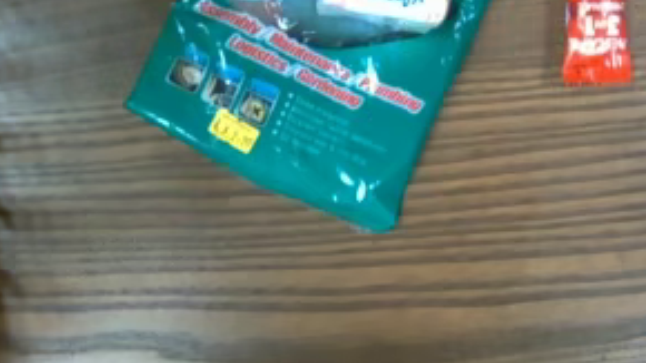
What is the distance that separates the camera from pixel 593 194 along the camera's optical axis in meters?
0.366

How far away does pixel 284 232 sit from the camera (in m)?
0.362

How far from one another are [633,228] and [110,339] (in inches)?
10.69

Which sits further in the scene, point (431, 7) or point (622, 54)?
point (622, 54)

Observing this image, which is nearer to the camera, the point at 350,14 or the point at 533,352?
the point at 350,14

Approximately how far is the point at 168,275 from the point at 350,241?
0.307ft

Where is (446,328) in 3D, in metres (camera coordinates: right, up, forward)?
(0.063, -0.075, 0.369)

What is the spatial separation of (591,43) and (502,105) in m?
0.050

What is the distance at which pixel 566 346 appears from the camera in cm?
37.1

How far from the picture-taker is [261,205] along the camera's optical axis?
361 mm

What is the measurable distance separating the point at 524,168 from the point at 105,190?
209 mm

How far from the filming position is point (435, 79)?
0.345 metres

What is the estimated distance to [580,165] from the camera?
0.365 m

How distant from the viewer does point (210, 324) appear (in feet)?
1.195

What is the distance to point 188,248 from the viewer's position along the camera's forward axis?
0.361 metres

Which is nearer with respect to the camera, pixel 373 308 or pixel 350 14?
pixel 350 14

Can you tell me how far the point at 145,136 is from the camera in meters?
0.357

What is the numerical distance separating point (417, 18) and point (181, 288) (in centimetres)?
17.4

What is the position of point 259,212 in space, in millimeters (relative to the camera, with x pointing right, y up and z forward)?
(-32, -16, 361)

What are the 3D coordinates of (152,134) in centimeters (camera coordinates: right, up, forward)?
(-8.4, 2.3, 35.7)

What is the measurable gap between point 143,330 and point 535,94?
0.229m
